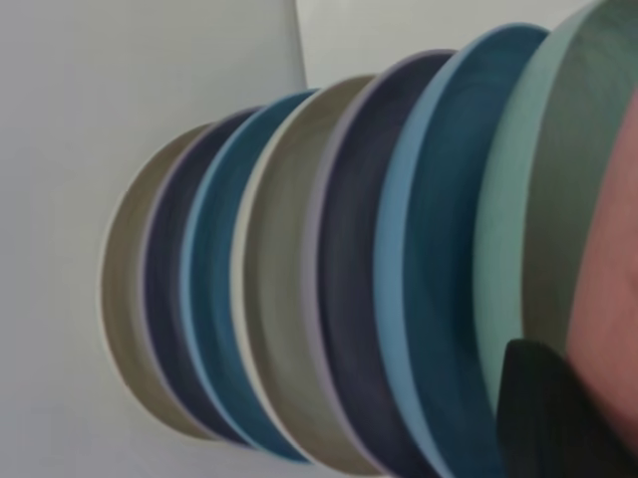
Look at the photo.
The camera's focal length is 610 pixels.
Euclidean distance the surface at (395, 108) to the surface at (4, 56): 10.7 in
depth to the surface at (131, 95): 16.7 in
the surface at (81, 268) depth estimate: 15.2 in
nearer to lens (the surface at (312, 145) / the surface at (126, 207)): The surface at (312, 145)
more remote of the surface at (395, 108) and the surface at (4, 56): The surface at (4, 56)
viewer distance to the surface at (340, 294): 8.7 in
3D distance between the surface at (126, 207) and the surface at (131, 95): 5.4 in
